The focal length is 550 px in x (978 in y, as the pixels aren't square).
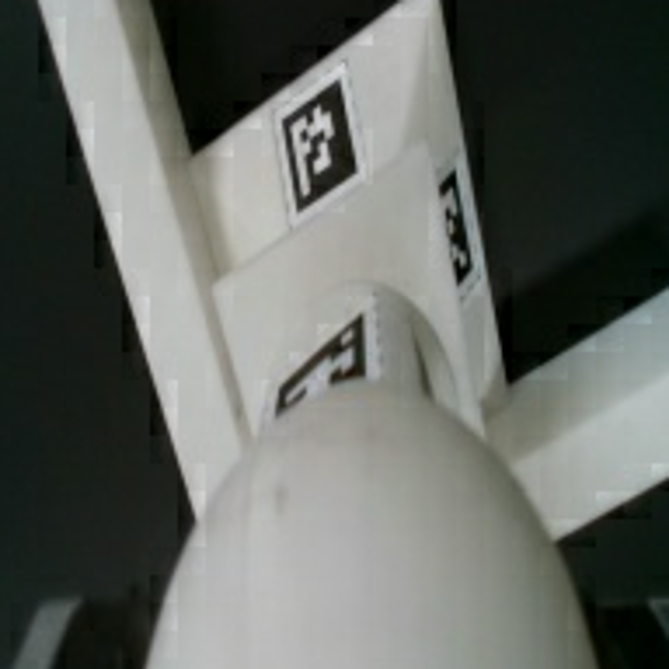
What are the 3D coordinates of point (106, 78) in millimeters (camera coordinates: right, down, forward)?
(-65, -41, 157)

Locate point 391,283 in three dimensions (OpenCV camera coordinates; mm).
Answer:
(14, -7, 137)

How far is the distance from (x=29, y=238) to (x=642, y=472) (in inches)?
8.45

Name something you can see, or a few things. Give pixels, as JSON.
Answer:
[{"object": "bulb", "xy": [364, 573]}]

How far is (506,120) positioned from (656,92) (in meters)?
0.050

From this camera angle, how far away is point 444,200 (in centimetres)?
18.0

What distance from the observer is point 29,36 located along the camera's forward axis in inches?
7.30

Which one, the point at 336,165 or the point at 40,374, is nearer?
the point at 336,165

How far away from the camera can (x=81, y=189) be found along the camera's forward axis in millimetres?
195

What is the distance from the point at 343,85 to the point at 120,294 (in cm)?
9.3

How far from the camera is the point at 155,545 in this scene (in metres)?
0.221

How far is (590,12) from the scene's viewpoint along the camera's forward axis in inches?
7.24

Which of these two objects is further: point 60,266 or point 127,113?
point 60,266

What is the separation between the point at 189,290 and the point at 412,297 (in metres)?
0.071

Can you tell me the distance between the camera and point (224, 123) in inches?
7.50

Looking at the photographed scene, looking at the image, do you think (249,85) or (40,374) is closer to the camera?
(249,85)

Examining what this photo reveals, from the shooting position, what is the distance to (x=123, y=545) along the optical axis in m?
0.222

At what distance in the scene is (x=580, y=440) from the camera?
0.584 feet
